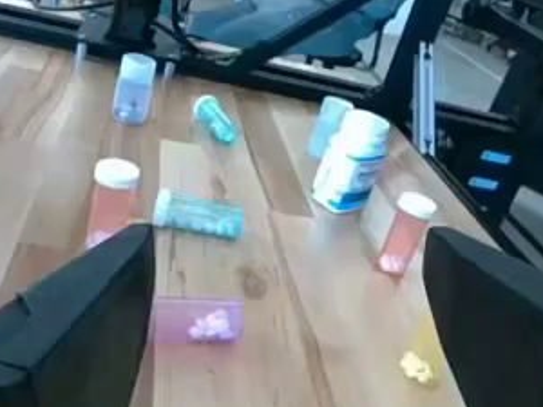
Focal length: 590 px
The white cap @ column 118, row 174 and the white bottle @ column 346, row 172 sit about 8.7 inches from each other.
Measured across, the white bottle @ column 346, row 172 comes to 2.0 inches.
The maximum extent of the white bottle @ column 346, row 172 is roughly 3.6 inches.
